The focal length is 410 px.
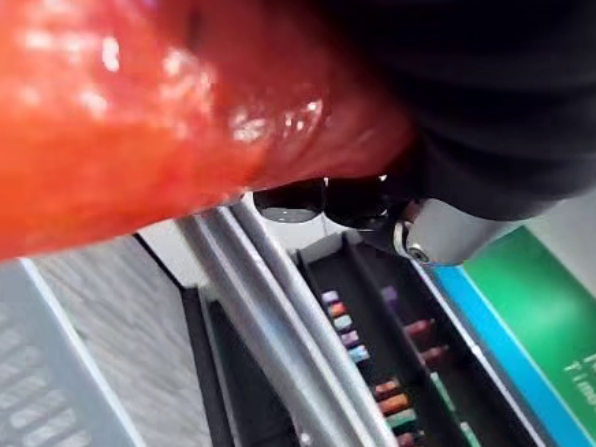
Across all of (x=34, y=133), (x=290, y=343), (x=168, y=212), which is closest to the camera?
(x=34, y=133)

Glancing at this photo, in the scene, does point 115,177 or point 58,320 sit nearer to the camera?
point 115,177

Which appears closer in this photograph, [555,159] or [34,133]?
[34,133]

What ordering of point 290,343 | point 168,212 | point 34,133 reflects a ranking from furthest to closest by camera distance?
point 290,343 → point 168,212 → point 34,133

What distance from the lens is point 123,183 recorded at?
0.296 feet

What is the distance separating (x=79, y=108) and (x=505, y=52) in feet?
0.290

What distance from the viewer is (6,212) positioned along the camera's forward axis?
3.05 inches

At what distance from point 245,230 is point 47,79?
3.72 inches

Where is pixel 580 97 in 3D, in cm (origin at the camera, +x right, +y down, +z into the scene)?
(6.6, -2.9, 9.6)

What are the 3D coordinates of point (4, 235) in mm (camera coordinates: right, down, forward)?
(-57, 2, 82)

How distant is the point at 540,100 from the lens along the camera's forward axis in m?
0.100

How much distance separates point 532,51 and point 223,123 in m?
0.070

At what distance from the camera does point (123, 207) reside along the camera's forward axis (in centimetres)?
9.5

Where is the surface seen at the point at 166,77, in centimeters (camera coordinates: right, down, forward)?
(-2.8, -3.1, 8.6)

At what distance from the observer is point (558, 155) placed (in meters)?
0.114

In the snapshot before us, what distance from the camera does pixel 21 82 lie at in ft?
0.224

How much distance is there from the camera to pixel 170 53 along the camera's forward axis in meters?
0.086

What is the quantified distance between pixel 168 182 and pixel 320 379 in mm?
101

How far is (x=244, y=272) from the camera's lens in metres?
0.156

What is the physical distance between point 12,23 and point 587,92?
0.382ft

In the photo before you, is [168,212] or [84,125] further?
[168,212]

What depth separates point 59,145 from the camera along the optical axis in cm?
7.5

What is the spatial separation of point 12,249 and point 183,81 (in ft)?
0.164
